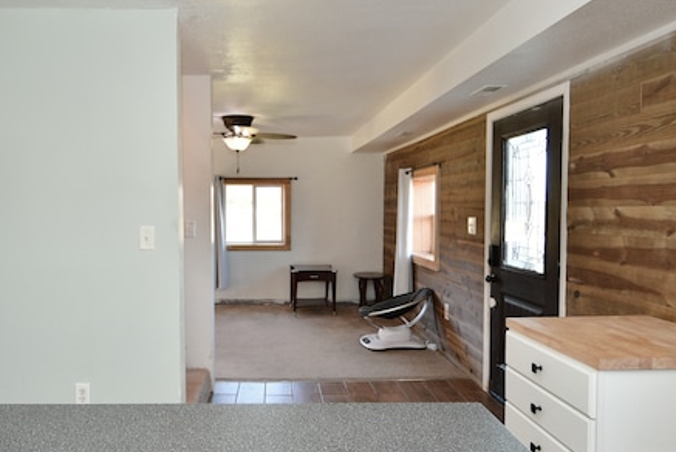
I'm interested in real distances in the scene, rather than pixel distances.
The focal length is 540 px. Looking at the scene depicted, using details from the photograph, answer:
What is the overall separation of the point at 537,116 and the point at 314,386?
8.00ft

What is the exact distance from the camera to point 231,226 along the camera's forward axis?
7.45m

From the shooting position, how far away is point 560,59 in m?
2.73

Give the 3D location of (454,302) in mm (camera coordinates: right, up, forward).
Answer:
(1013, -681, 4871)

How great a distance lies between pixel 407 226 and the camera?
20.5 feet

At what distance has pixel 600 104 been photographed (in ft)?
9.04

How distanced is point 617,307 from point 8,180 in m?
2.94

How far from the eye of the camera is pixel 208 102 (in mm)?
3673

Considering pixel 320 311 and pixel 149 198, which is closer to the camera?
pixel 149 198

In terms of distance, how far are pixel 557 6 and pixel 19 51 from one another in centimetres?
240

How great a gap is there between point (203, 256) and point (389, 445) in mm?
2869

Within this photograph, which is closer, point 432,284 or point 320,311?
point 432,284

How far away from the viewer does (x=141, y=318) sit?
2589 millimetres

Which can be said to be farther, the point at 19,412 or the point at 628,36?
the point at 628,36

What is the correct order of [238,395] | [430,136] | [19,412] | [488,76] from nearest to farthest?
[19,412] < [488,76] < [238,395] < [430,136]

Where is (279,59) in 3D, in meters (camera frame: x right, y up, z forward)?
(-0.38, 1.05, 3.38)

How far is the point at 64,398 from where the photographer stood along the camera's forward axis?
8.40ft

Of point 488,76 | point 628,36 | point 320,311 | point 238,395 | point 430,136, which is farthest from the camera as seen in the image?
point 320,311

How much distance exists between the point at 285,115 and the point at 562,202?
309 cm

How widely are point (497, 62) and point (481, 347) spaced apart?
2.29m

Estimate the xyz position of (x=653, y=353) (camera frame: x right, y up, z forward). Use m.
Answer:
(0.98, -0.40, 1.77)

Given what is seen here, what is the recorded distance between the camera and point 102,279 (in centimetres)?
256

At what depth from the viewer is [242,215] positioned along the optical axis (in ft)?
24.5
